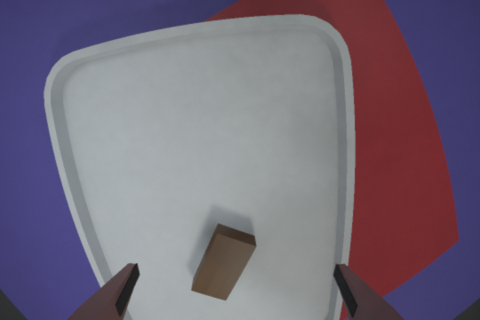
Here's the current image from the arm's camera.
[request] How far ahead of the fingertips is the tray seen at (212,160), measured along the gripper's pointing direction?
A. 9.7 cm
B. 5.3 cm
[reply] A.
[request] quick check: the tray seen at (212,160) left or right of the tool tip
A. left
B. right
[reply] A.
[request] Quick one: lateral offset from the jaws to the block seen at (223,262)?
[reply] left 1.0 cm
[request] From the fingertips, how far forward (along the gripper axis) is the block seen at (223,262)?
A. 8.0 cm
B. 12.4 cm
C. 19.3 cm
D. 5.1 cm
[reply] A.
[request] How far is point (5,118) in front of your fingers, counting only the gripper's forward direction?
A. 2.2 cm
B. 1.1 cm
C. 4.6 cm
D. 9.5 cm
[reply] D.
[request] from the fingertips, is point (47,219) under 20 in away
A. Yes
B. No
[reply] A.
